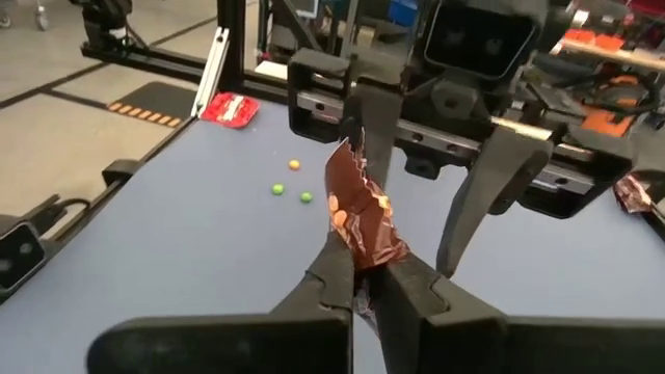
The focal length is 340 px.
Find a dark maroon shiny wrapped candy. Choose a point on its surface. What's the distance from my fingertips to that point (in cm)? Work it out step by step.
Where the fingertips would meet: pixel (367, 246), depth ≈ 10.9 cm
Dark maroon shiny wrapped candy: pixel (361, 220), depth ≈ 9.6 cm
Ahead = object depth − fingertip depth = 9.6 − 10.9 = -1.3 cm
Right of the fingertips ≈ -0.3 cm
Down from the fingertips ≈ -0.9 cm
Distance = √(ahead² + right² + down²) = √((-1.3)² + (-0.3)² + (-0.9)²) = 1.6 cm
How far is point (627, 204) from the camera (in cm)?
53.1
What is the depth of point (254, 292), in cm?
30.6
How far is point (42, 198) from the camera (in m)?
1.397
